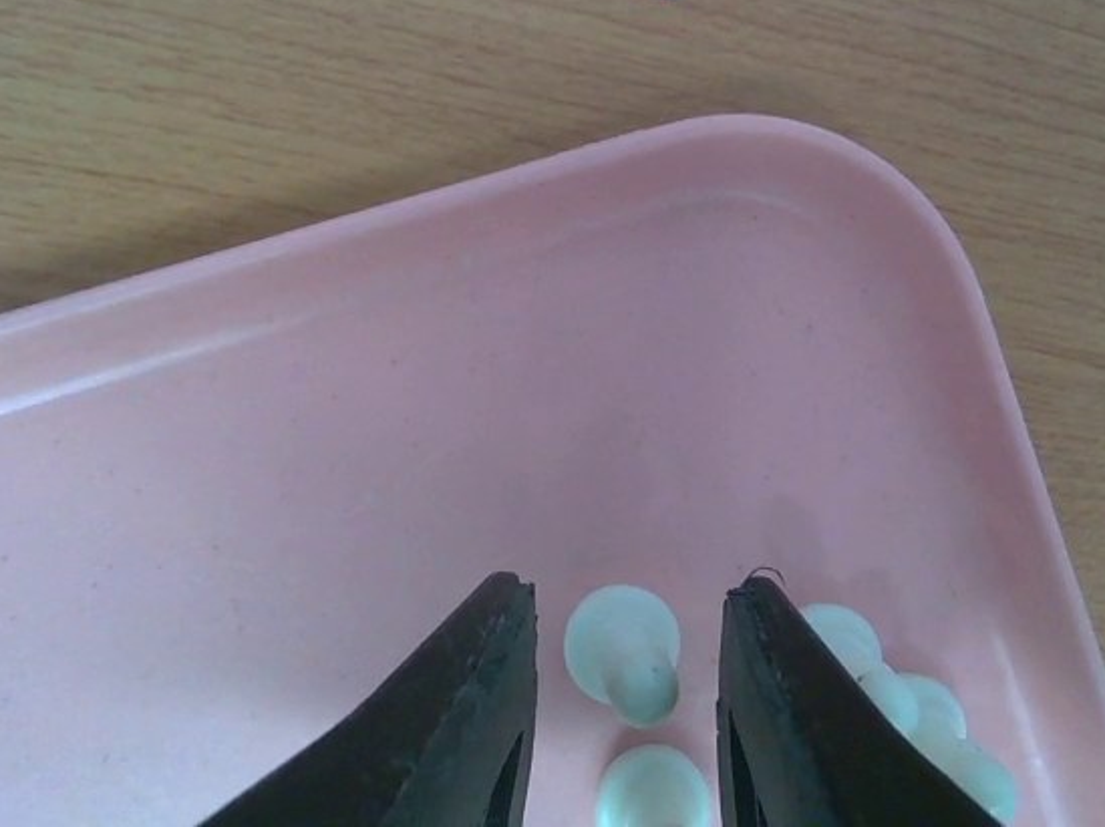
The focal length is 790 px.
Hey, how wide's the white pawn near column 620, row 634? Around 1.5cm, I'd say.
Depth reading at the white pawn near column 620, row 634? The camera is 10.5cm from the white pawn near column 620, row 634.
